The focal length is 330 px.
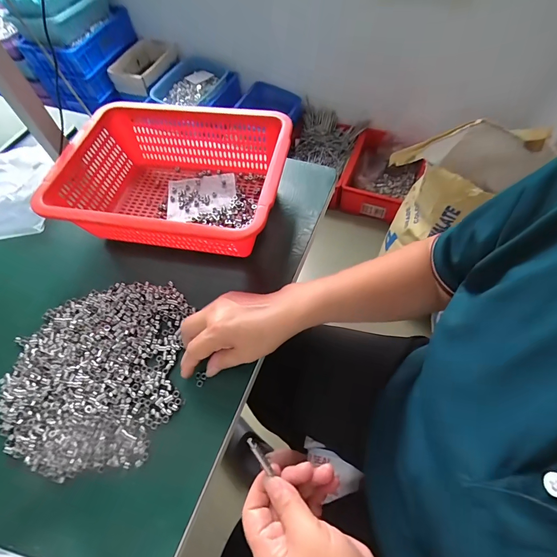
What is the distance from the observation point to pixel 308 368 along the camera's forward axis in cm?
61.3

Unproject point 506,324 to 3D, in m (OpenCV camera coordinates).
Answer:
(0.154, 0.031, 0.221)

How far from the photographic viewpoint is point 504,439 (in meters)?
0.19

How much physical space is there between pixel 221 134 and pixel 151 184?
145 millimetres

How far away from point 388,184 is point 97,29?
1.53 m

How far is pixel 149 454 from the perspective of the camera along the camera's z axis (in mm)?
346

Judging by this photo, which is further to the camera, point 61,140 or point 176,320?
point 61,140

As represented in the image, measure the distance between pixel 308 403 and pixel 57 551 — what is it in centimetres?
39.4

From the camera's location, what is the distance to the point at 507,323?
22.1 centimetres

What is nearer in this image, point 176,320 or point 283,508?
point 283,508

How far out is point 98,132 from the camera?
496 millimetres

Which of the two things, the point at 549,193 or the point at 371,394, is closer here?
the point at 549,193

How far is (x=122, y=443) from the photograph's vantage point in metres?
0.35

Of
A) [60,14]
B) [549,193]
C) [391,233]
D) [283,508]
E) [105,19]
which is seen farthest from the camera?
[105,19]

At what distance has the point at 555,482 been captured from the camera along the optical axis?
0.17 metres

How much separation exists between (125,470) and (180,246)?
0.28m

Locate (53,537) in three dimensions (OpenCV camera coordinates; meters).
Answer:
(-0.215, 0.248, 0.315)

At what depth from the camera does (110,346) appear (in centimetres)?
40.2

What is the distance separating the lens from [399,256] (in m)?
0.39

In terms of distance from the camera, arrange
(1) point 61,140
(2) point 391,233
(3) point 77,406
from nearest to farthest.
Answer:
(3) point 77,406, (1) point 61,140, (2) point 391,233

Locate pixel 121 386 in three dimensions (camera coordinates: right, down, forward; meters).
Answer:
(-0.181, 0.125, 0.378)

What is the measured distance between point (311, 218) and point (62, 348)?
0.37 meters

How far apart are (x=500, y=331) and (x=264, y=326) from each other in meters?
0.20
